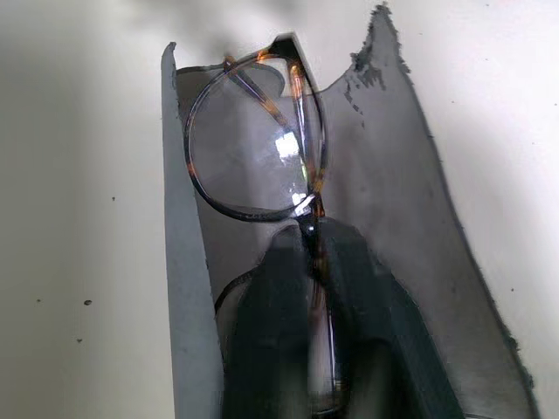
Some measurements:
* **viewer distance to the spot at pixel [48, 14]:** 18.9 centimeters
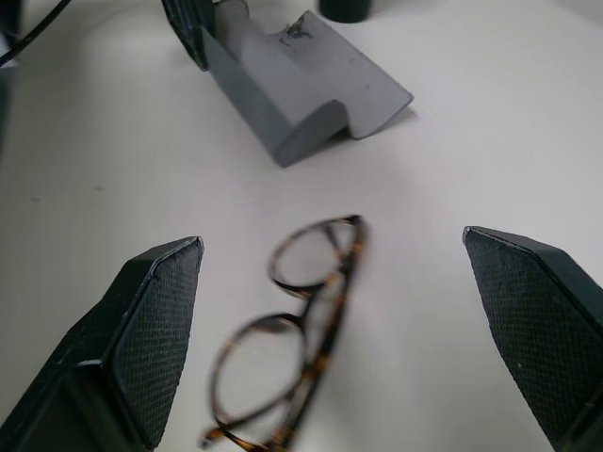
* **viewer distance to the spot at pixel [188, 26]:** 26.6 centimeters
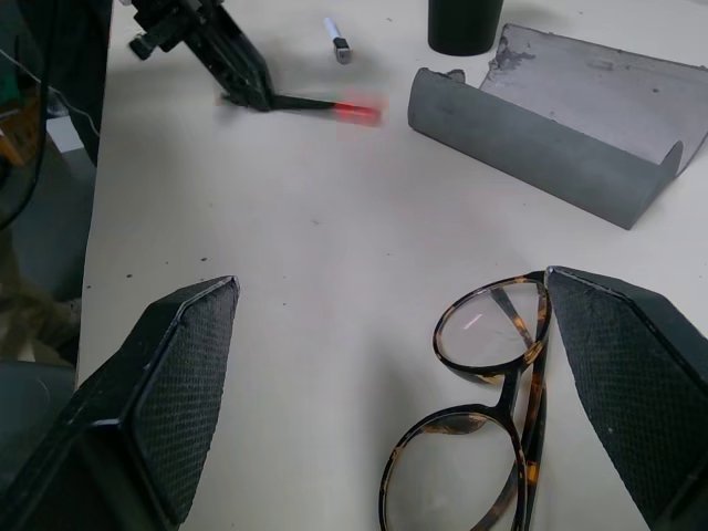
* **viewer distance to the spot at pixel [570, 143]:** 22.9 centimeters
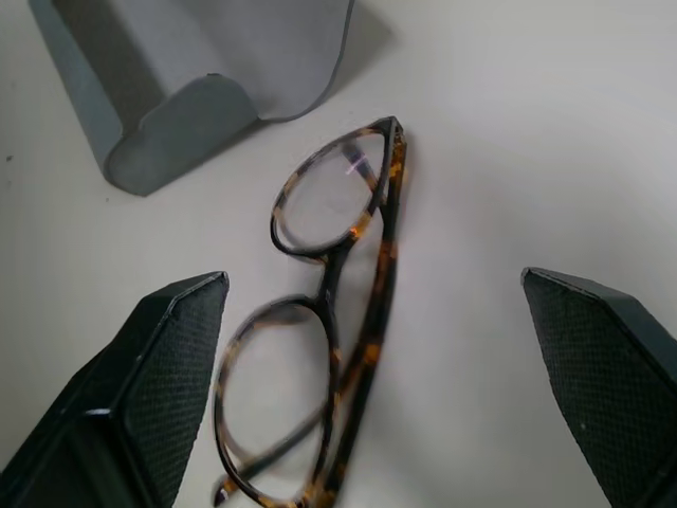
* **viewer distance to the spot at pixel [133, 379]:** 5.9 centimeters
